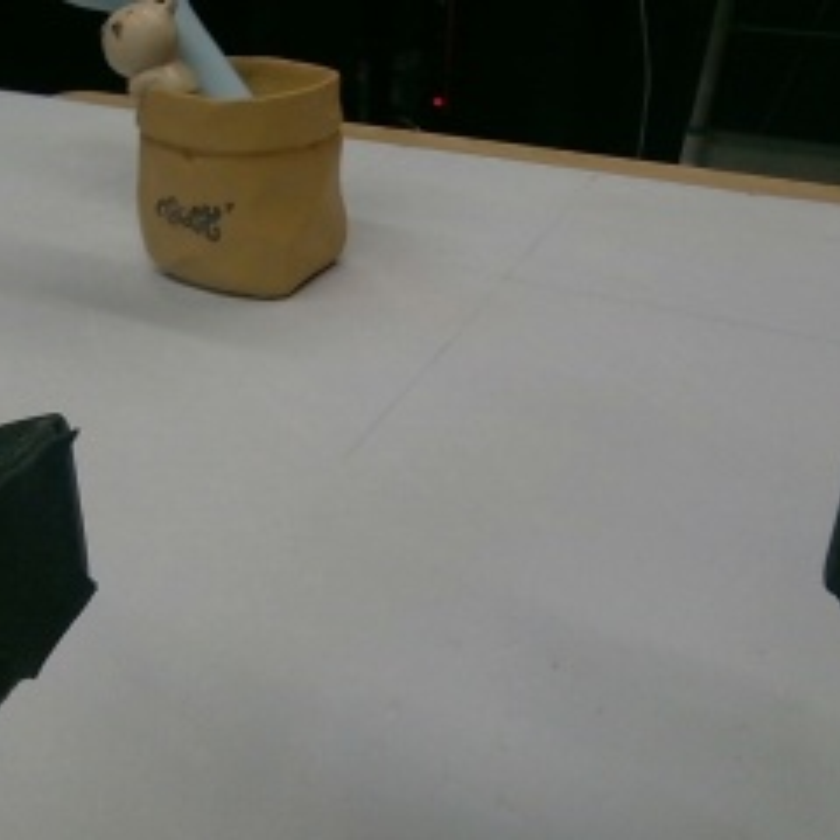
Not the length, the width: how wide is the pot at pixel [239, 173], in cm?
around 7.8 centimeters
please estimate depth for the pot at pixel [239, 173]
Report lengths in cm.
around 27.5 centimeters
